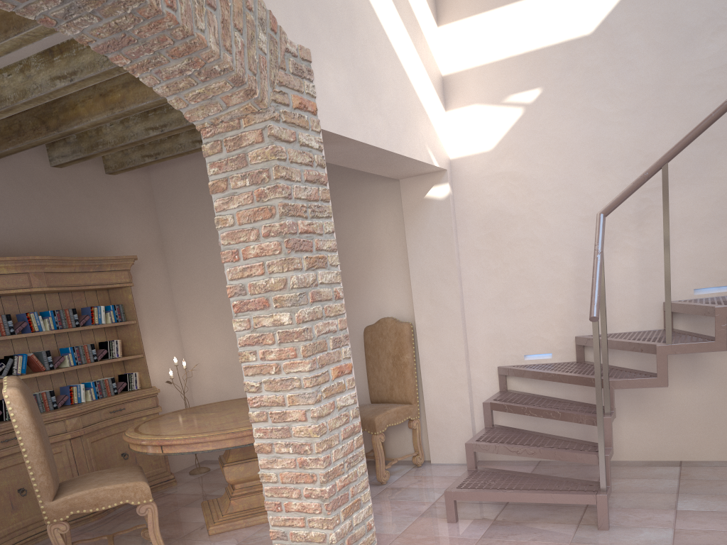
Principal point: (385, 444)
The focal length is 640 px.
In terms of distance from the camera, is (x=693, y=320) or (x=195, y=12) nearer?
(x=195, y=12)

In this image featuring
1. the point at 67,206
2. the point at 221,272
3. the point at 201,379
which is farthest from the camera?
the point at 201,379

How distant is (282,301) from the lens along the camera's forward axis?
297 cm

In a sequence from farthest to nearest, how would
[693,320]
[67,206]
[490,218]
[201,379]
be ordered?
[201,379] → [67,206] → [490,218] → [693,320]

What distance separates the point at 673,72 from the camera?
4.03 metres

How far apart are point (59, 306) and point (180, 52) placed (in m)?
3.19

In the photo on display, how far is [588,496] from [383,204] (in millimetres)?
2876

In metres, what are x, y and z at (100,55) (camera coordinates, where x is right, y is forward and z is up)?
(-1.45, 3.28, 1.98)

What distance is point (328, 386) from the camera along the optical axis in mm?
3157

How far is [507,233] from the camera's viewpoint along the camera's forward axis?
15.5 ft

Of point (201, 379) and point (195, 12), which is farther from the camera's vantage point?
point (201, 379)

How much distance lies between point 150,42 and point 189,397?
4.26 meters

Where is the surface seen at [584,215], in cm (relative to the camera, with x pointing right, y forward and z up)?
(138, 446, 159)

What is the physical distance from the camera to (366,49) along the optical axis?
3.58m

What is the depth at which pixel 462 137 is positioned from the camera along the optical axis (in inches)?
184

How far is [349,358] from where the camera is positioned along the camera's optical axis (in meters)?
3.35

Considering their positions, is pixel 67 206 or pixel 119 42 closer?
pixel 119 42

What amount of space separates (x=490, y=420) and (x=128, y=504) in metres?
3.03

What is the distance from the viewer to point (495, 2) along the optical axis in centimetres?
436

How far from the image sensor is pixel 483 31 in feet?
14.5

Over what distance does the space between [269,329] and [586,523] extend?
208cm

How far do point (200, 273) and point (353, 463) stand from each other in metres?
3.48

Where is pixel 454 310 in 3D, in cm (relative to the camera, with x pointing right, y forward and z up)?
(53, 494, 103)
